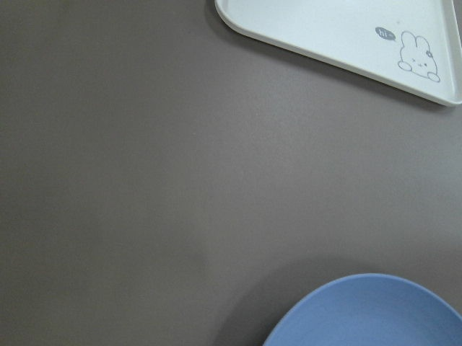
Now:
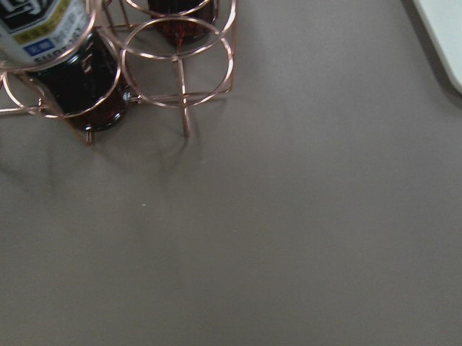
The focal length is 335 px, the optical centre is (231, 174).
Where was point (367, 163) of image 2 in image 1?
[73, 22]
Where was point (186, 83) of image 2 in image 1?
out of view
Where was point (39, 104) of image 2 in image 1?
out of view
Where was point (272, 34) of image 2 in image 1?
out of view
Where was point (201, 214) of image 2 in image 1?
out of view
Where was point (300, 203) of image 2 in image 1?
out of view
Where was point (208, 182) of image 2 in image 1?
out of view
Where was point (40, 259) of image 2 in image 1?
out of view
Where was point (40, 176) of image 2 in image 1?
out of view
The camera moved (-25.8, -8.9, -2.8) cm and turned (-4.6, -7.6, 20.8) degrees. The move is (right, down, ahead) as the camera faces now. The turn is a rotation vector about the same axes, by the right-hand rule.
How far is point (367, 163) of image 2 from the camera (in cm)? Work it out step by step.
Match in image 1: (73, 22)
Lens distortion: small
Without the rotation = (73, 22) rotated by (4.6, 7.6, -20.8) degrees = (73, 57)
Disparity in x = 73 - 367 = -294 px
Pixels from centre = 73 - 231 = -158 px
Depth = (focal length × move right - pixels from centre × move ahead) / disparity = (335 × (-25.8) - (-158) × (-2.8)) / (-294) = (-8643 - 442.4) / (-294) = -9085.4 / (-294) = 30.9 cm
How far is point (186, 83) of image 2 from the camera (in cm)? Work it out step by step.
Match in image 1: out of view, so can't triangulate
Estimated depth ≈ 32.7 cm
